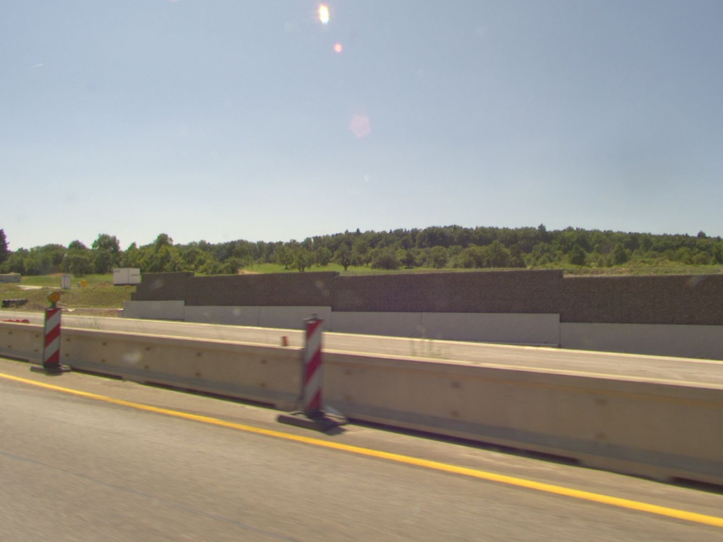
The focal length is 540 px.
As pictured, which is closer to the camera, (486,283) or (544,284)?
(544,284)

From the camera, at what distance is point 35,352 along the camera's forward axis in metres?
12.4

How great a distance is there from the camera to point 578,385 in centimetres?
1793

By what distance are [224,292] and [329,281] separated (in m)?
13.8

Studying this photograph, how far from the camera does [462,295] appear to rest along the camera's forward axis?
40.8m

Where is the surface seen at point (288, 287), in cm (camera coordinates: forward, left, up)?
(5118, 673, -149)

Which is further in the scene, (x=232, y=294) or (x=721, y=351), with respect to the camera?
(x=232, y=294)

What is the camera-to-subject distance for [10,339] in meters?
13.4

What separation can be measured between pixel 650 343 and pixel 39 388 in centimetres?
3361

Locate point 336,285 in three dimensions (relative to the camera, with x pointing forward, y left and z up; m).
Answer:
(47.89, 2.15, -1.21)

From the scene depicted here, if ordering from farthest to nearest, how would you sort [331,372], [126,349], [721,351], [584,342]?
[584,342]
[721,351]
[126,349]
[331,372]

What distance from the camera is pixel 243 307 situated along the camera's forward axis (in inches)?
2136

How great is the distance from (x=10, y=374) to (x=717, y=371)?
2619 centimetres

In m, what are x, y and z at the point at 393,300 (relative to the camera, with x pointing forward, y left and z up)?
(44.48, -2.68, -2.36)

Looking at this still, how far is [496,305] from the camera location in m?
39.2

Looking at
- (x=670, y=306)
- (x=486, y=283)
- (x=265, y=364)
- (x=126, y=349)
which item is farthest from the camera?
(x=486, y=283)

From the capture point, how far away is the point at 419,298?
43008 millimetres

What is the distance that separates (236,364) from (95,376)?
12.4 feet

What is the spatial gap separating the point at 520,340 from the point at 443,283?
7555mm

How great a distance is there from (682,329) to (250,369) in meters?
32.3

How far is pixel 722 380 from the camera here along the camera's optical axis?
65.8 feet

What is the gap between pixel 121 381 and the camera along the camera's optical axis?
31.4 ft

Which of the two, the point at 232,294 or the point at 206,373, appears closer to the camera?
the point at 206,373
